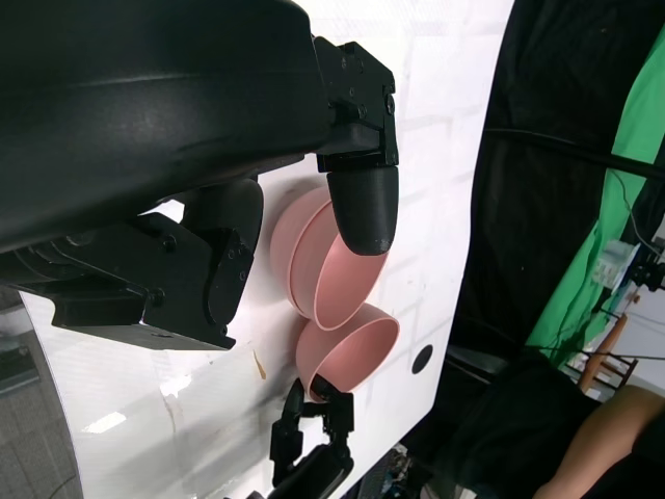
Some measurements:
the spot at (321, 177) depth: 37 cm
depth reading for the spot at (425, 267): 59 cm
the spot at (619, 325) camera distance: 120 cm
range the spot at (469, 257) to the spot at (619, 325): 57 cm
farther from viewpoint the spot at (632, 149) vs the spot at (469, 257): the spot at (469, 257)
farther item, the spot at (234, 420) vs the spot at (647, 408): the spot at (647, 408)
